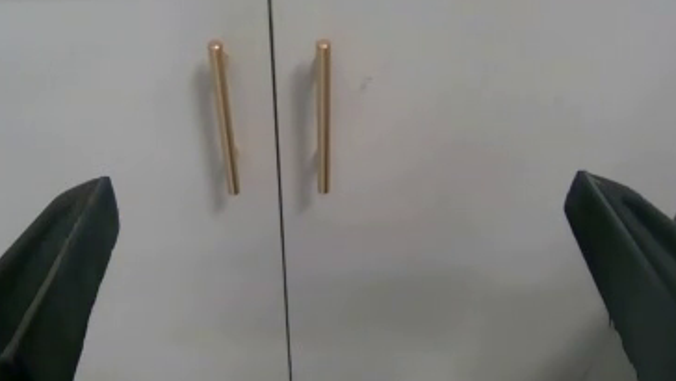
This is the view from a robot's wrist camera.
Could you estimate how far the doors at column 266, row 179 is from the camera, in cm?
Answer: 53.3cm
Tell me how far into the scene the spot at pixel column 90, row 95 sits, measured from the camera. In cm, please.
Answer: 45.8cm
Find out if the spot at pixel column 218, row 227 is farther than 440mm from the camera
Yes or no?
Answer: Yes
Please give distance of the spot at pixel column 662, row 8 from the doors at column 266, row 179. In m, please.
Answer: 0.327m
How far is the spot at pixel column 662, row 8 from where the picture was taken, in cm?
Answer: 44.7cm
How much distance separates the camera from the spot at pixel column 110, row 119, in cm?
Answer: 47.6cm
